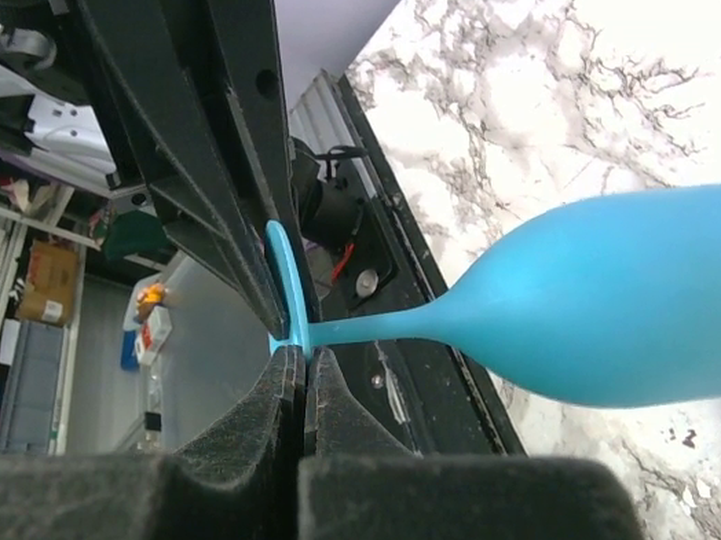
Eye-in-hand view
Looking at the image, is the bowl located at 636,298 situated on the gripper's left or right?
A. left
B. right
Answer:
B.
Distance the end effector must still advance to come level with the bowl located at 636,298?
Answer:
0.7 in
